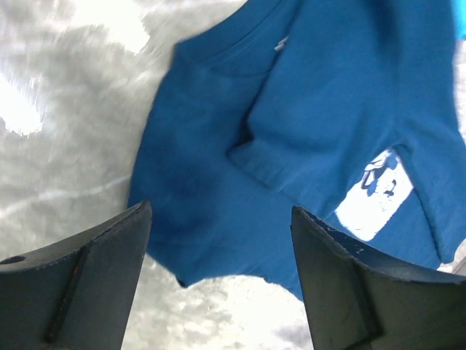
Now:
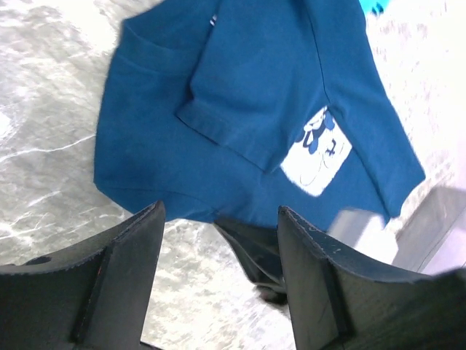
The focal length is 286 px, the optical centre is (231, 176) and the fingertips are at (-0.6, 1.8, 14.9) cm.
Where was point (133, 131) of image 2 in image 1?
[176, 174]
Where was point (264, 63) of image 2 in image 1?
[333, 95]
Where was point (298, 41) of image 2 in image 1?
[375, 69]
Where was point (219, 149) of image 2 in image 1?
[272, 194]
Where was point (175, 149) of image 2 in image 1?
[222, 196]
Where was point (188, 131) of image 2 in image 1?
[240, 175]
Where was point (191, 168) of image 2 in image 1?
[239, 217]
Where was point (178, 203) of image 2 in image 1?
[220, 259]
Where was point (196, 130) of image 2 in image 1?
[250, 173]
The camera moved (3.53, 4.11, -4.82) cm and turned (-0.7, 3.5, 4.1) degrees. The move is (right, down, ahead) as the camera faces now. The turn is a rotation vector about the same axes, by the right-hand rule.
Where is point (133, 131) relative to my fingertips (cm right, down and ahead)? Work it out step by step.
Same point in image 1: (176, 174)
Lens distortion: small
Without the rotation = (176, 174) rotated by (0.7, -3.5, -4.1) degrees = (158, 175)
Shift in y = 175 - 131 = 44 px
Pixels from centre = 175 - 176 = -1 px
Depth = (focal length · move down - pixels from centre · move ahead) / shift = (286 · 4.11 - (-1) · (-4.82)) / 44 = (1175.46 - 4.82) / 44 = 1170.64 / 44 = 26.6 cm
Right of the camera = (x - centre x) · depth / focal length = (133 - 231) · 26.6 / 286 = -9.1 cm
Down from the camera = (y - centre y) · depth / focal length = (131 - 176) · 26.6 / 286 = -4.2 cm
Offset = (right, down, depth) - fingertips = (-9.1, -4.2, 26.6) - (-0.6, 1.8, 14.9) = (-8.5, -6.0, 11.7) cm
If I closed now, would that point be between the fingertips? no
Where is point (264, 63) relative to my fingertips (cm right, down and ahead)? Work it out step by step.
Same point in image 1: (333, 95)
Lens distortion: small
Without the rotation = (333, 95) rotated by (0.7, -3.5, -4.1) degrees = (308, 86)
Shift in x = 308 - 264 = 44 px
Pixels from centre = 308 - 231 = 77 px
Depth = (focal length · move right - pixels from centre · move ahead) / shift = (286 · 3.53 - 77 · (-4.82)) / 44 = (1009.58 - (-371.14)) / 44 = 1380.72 / 44 = 31.4 cm
Right of the camera ≈ 3.6 cm
Down from the camera ≈ -12.6 cm
Offset = (right, down, depth) - fingertips = (3.6, -12.6, 31.4) - (-0.6, 1.8, 14.9) = (4.2, -14.4, 16.5) cm
If I closed now, would that point be between the fingertips? no
